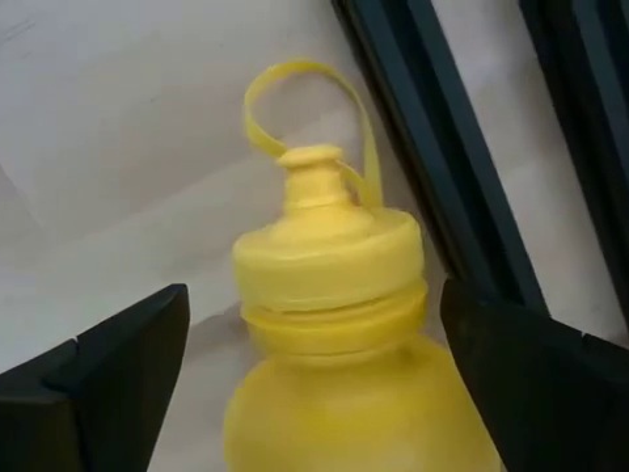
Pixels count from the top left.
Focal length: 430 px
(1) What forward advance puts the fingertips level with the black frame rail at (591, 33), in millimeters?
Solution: roughly 38 millimeters
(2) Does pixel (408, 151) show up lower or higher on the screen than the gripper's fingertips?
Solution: higher
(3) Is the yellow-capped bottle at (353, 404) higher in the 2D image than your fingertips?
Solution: no
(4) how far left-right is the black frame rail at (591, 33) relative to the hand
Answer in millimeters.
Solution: right: 78 millimeters
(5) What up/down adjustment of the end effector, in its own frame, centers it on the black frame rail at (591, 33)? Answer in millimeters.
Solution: up: 67 millimeters
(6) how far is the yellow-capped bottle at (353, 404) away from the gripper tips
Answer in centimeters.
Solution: roughly 2.4 centimeters
